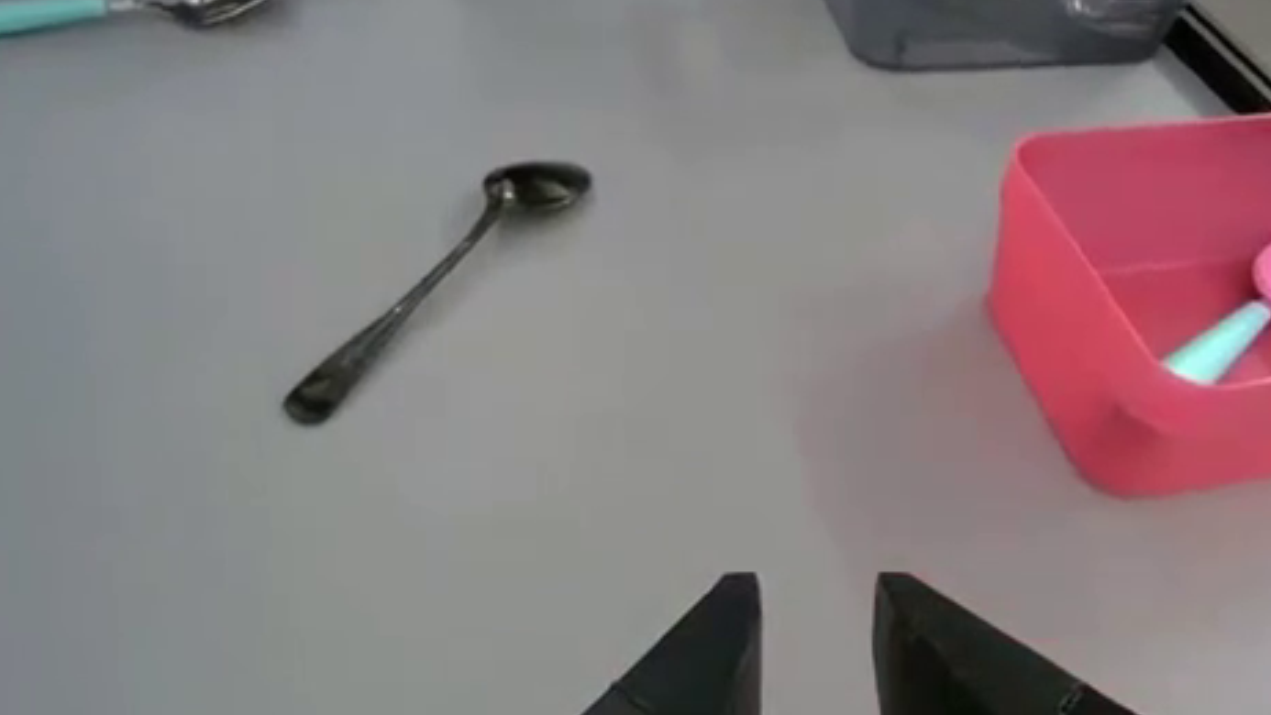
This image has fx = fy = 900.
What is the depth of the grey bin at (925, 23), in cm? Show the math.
Actual span ≈ 17.6 cm
Edge pixels: (837, 23), (1170, 23)
Span in pixels = 1170 - 837 = 333 px
Distance from the camera = focal length × actual span / span in pixels = 900 × 17.6 / 333 = 47.6 cm
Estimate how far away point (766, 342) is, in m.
0.339
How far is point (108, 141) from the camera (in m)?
0.388
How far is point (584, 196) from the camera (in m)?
0.385
